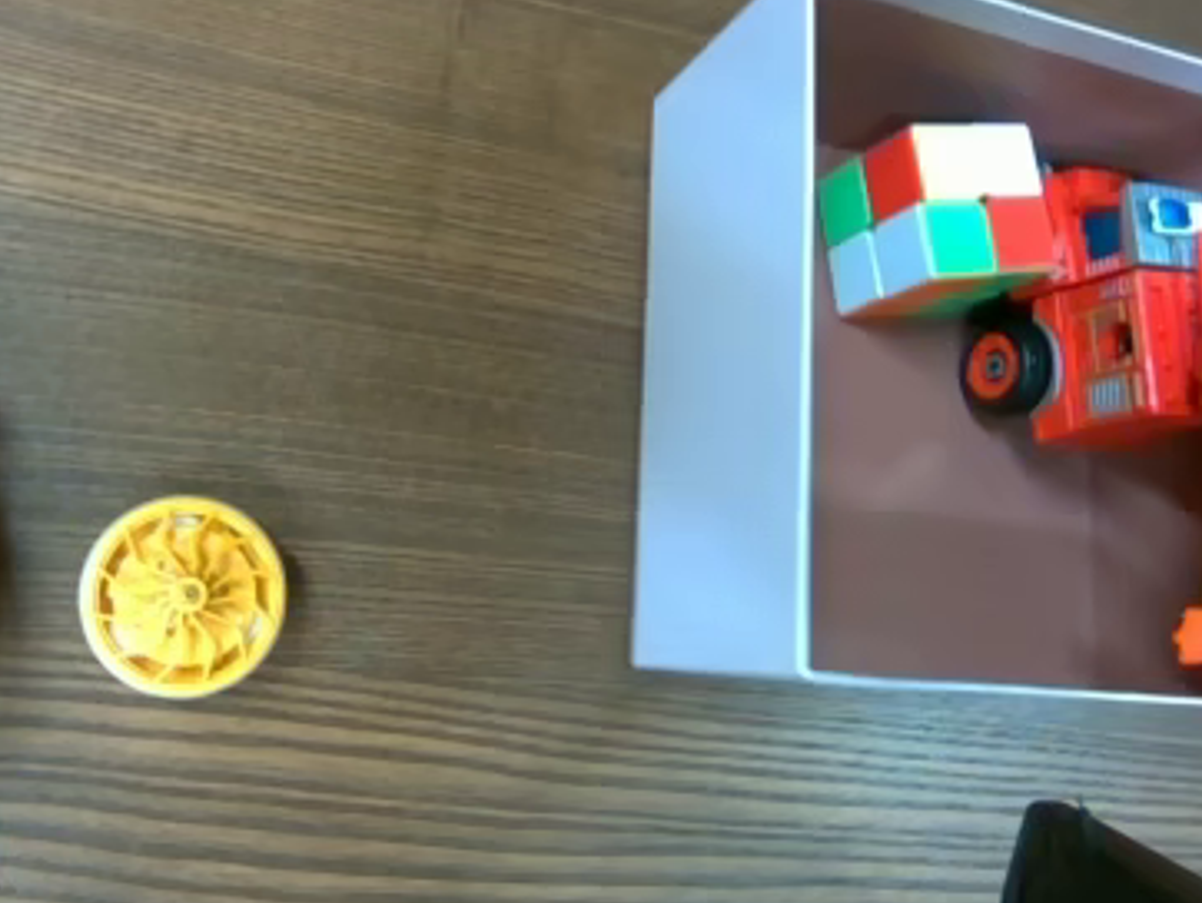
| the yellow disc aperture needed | 5.0 centimeters |
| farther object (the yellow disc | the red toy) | the red toy |
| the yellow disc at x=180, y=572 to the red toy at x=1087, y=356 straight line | 28.5 centimeters |
